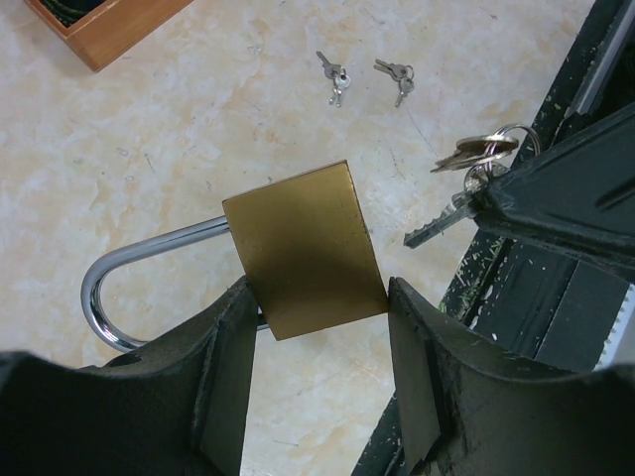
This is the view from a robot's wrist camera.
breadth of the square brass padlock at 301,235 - 0.04 m
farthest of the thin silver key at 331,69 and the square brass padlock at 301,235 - the thin silver key
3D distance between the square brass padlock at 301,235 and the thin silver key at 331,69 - 0.29 m
